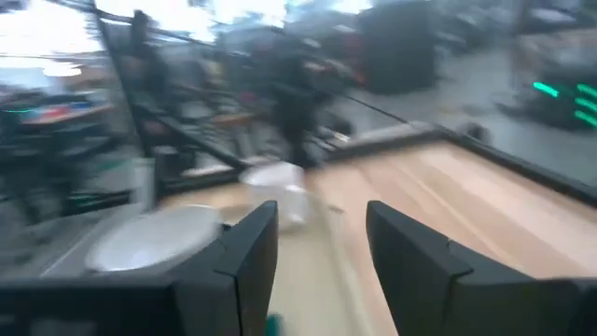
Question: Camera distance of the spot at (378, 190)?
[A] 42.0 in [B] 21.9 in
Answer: [B]

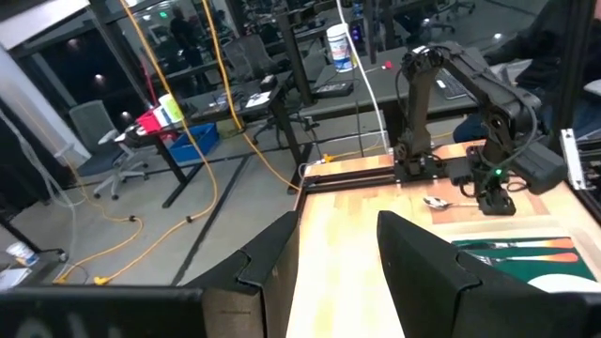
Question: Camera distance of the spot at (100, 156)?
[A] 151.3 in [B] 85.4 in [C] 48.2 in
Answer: [A]

